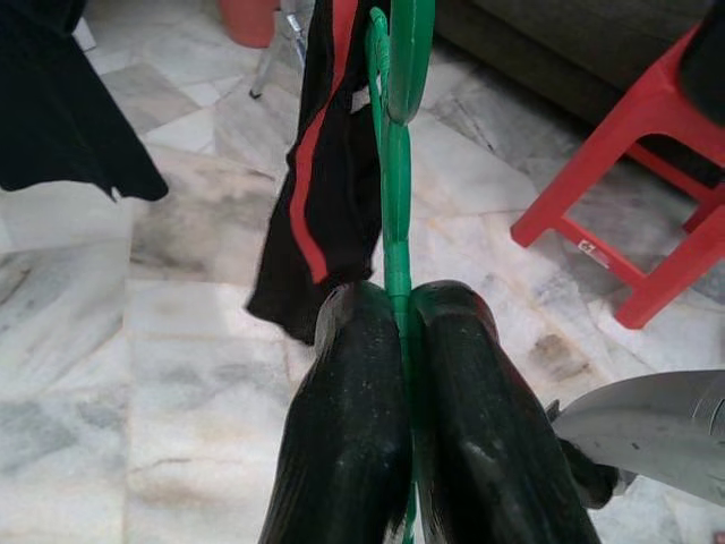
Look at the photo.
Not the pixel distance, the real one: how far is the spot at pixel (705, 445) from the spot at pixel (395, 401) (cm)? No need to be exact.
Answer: approx. 36 centimeters
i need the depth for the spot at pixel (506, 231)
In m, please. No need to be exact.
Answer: approx. 1.08 meters
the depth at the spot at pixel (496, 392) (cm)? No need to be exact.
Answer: approx. 6 centimeters
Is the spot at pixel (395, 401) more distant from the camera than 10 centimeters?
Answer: nope
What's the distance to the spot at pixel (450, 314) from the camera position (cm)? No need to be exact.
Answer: approx. 7 centimeters
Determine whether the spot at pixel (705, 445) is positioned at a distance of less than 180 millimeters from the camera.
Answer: nope
